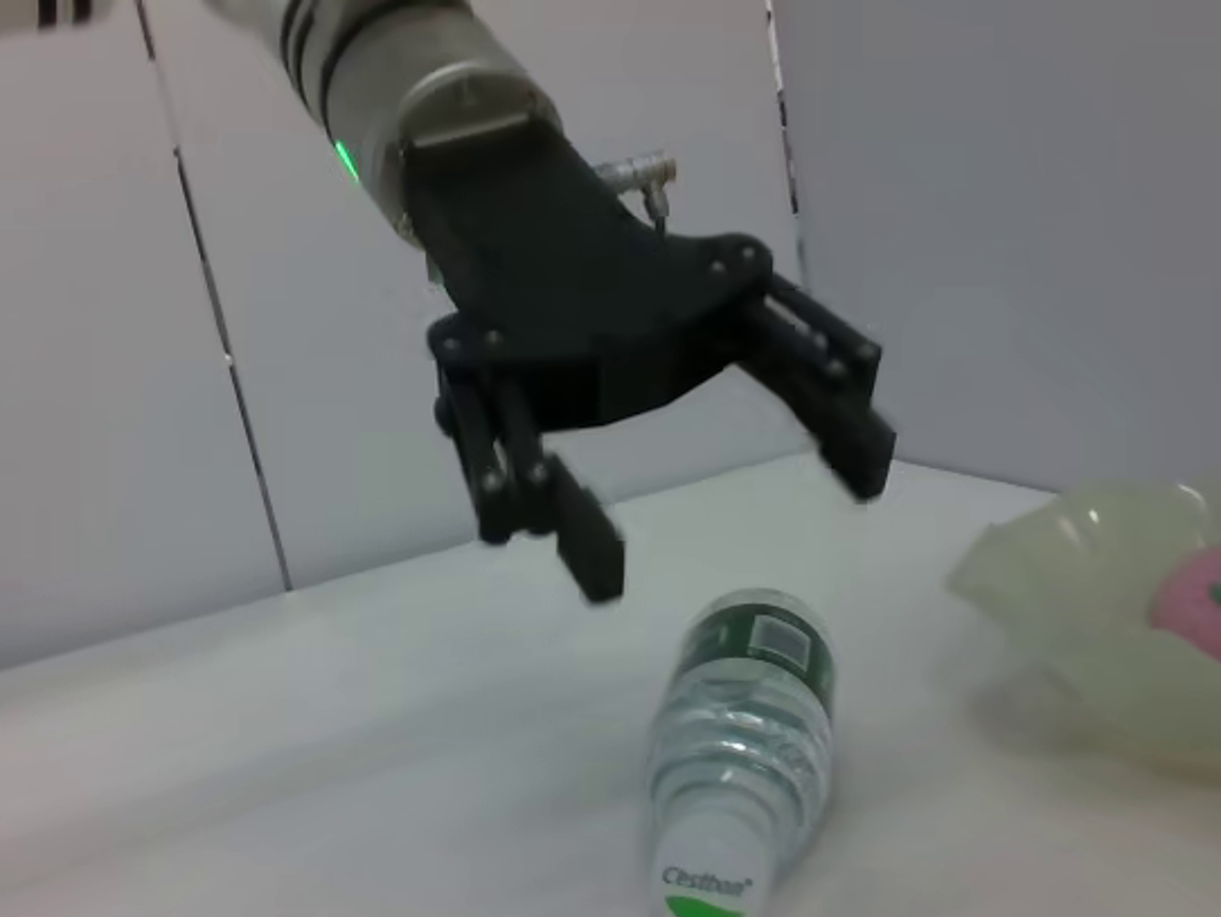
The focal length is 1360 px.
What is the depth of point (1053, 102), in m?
0.708
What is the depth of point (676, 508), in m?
0.906
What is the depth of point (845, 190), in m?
0.906
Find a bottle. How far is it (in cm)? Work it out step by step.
Location: (742, 744)
Endpoints: (647, 772), (830, 777)
Size in the image = √((830 − 647)² + (777 − 772)²) = 183 px
Actual size ≈ 5.8 cm
Distance from the camera = focal length × actual size / size in the image = 1360 × 5.8 / 183 = 43.1 cm
